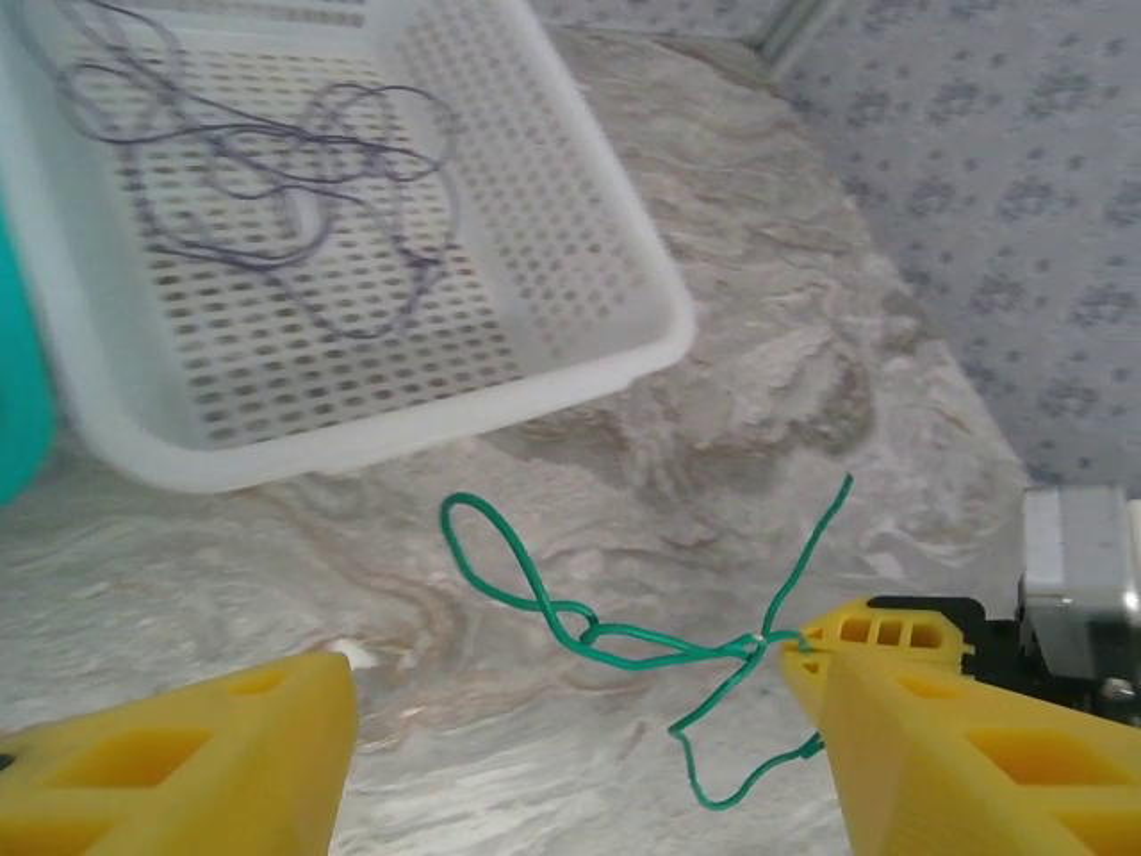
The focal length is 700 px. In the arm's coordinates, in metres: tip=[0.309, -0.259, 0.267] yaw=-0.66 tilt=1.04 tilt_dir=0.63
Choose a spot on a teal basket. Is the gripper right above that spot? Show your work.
Teal basket: at (25, 391)
Going straight down, the gripper lands at: (331, 788)
Gap right in the image ≈ -0.120 m
Gap up in the image ≈ 0.096 m
Image right, in the arm's axes = (cos(yaw), sin(yaw)) = (cos(-0.66), sin(-0.66)) = (0.790, -0.613)
Image up, in the arm's axes = (-sin(yaw), cos(yaw)) = (0.613, 0.790)
Move = gap right × image right + gap up × image up = -0.120 × (0.790, -0.613) + 0.096 × (0.613, 0.790) = (-0.036, 0.149) m
Target = tip + move = (0.309, -0.259) + (-0.036, 0.149) = (0.273, -0.110) m
Distance to move = √((-0.036)² + 0.149²) = 0.153 m
Lined up (within 0.02 m)? 0.153 ≥ 0.02, so no
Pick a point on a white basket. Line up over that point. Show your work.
White basket: at (204, 384)
Going straight down, the gripper lands at: (331, 788)
Gap right in the image ≈ -0.089 m
Gap up in the image ≈ 0.165 m
Image right, in the arm's axes = (cos(yaw), sin(yaw)) = (cos(-0.66), sin(-0.66)) = (0.790, -0.613)
Image up, in the arm's axes = (-sin(yaw), cos(yaw)) = (0.613, 0.790)
Move = gap right × image right + gap up × image up = -0.089 × (0.790, -0.613) + 0.165 × (0.613, 0.790) = (0.031, 0.185) m
Target = tip + move = (0.309, -0.259) + (0.031, 0.185) = (0.340, -0.074) m
Distance to move = √(0.031² + 0.185²) = 0.188 m
Lined up before moving (within 0.02 m)? 0.188 ≥ 0.02, so no
